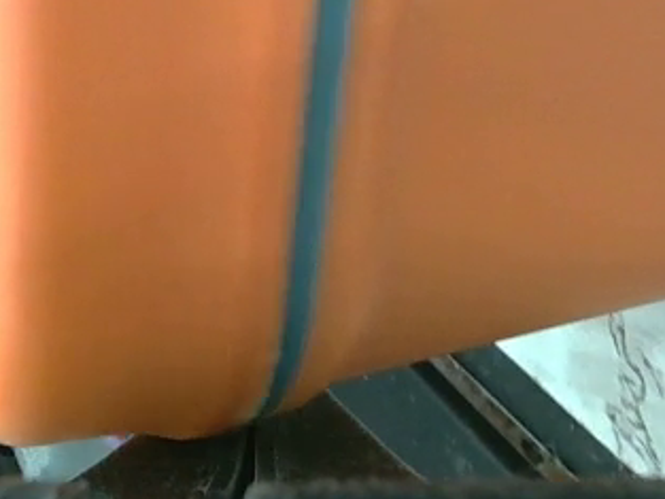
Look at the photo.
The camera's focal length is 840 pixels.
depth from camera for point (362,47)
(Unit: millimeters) Point (362,47) sits about 78mm away.
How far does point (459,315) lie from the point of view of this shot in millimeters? It's about 104mm away.
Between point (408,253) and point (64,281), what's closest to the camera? Point (64,281) sits closer.
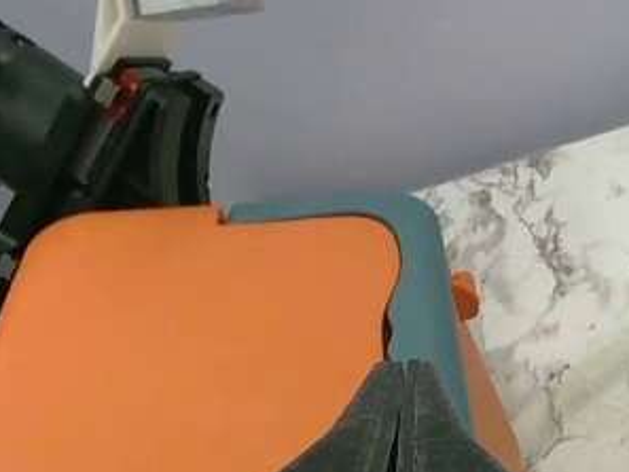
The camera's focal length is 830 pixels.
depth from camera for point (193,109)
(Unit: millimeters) Point (193,109) sits about 360mm away.
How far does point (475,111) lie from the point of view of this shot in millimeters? It's about 701mm away.
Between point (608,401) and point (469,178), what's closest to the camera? Point (608,401) sits closer.
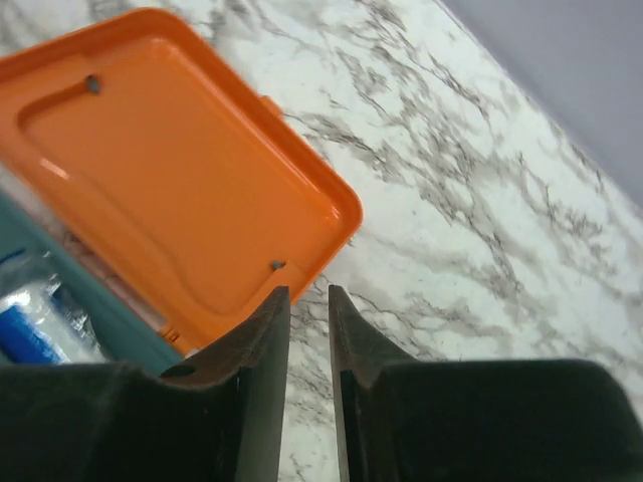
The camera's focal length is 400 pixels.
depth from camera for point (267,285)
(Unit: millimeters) Point (267,285) sits about 256mm away.
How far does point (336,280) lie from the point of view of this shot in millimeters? It's about 374mm away.
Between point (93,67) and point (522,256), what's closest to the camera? Point (93,67) sits closer.
